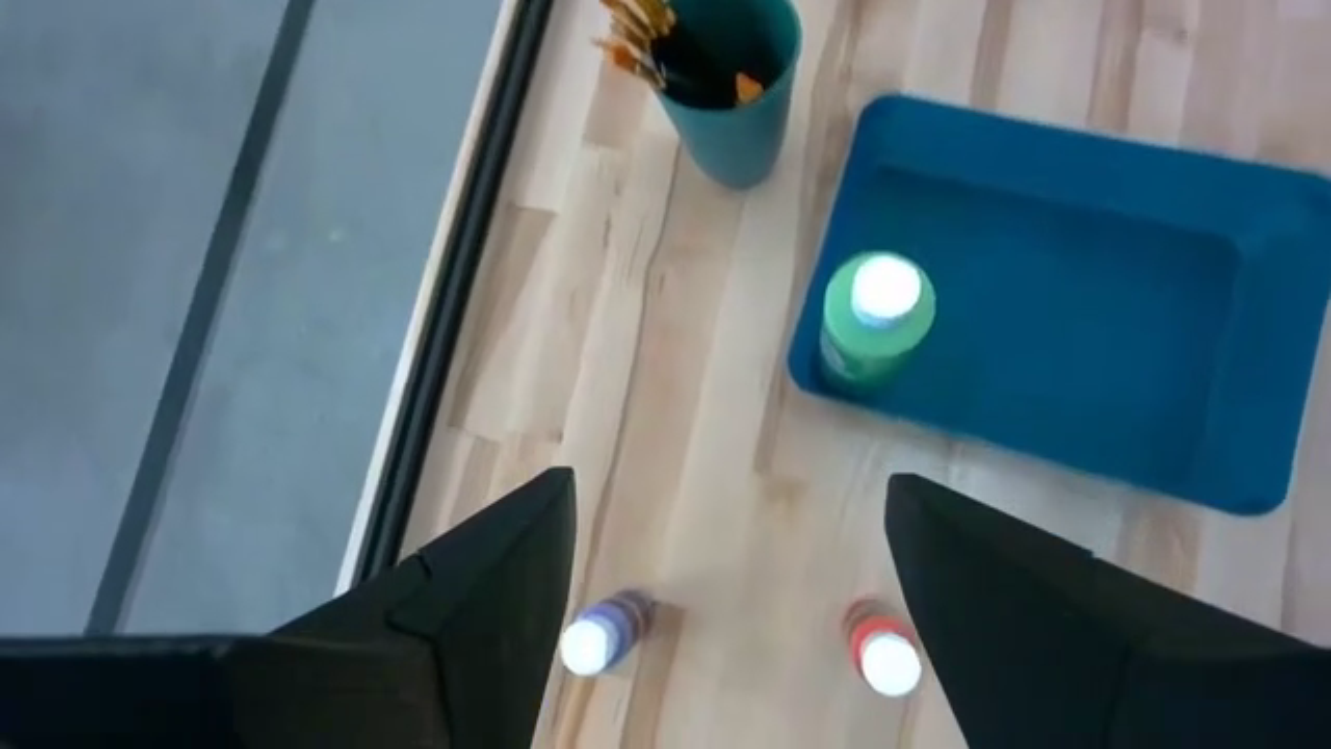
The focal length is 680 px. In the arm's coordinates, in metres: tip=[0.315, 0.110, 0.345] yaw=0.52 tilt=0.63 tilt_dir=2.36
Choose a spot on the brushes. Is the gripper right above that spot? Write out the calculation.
Brushes: pixel (635, 32)
Going straight down, the gripper lands at: (792, 543)
Gap right in the picture ≈ -0.063 m
Gap up in the picture ≈ 0.256 m
Picture right, in the arm's axes = (cos(yaw), sin(yaw)) = (cos(0.52), sin(0.52)) = (0.868, 0.497)
Picture up, in the arm's axes = (-sin(yaw), cos(yaw)) = (-0.497, 0.868)
Move = gap right × picture right + gap up × picture up = -0.063 × (0.868, 0.497) + 0.256 × (-0.497, 0.868) = (-0.182, 0.191) m
Goal = tip + move = (0.315, 0.110) + (-0.182, 0.191) = (0.133, 0.301) m
Length of the move = √((-0.182)² + 0.191²) = 0.264 m
Lined up (within 0.02 m)? 0.264 ≥ 0.02, so no
